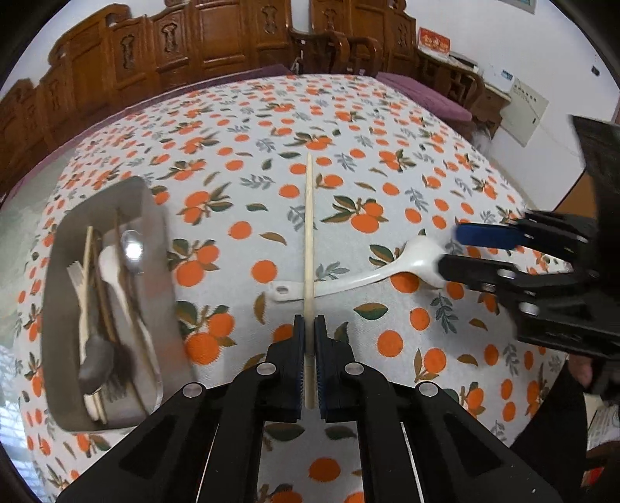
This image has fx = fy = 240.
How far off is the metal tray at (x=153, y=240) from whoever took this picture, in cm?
16.0
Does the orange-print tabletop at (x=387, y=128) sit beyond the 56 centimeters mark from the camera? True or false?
false
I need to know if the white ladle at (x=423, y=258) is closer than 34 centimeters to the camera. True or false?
true
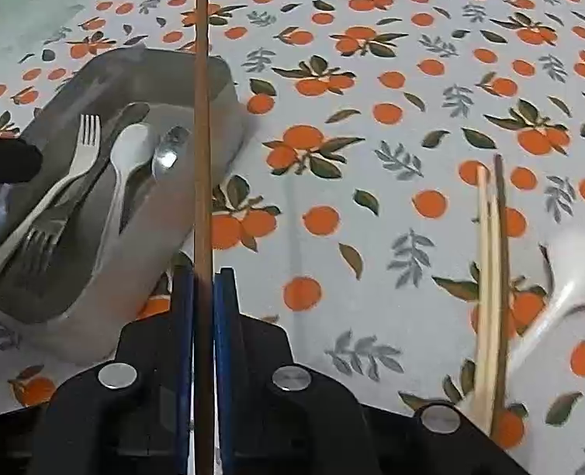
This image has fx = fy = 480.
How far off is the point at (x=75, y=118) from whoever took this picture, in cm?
31.7
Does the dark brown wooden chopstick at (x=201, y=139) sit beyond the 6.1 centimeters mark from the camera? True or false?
true
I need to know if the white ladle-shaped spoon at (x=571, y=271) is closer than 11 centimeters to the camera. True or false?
false
